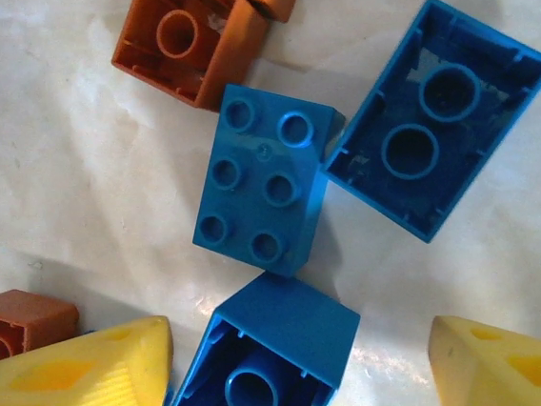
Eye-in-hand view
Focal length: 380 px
What sign is the upturned orange brick near (185, 42)'s horizontal offset from centre if rightward counts as positive, positive or negative?
a. positive b. negative
Answer: b.
If you walked around to the far side and faced the camera, would the long upturned blue brick near (437, 118) be on your right or left relative to the upturned orange brick near (185, 42)?
a. right b. left
Answer: b.
From the camera's view, which side of the long upturned blue brick near (437, 118) should I push, right or left, to slide it away from the studs-up blue brick near (261, 190)?
a. left b. right
Answer: a.
